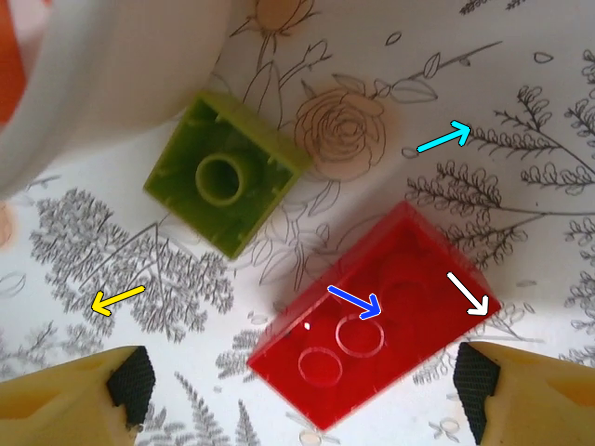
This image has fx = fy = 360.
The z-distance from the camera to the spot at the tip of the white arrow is 8cm.
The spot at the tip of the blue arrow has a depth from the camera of 9cm.
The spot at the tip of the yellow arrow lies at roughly 15cm from the camera.
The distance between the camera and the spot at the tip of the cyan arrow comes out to 10cm.
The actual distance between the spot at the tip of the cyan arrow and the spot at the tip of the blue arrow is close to 5cm.
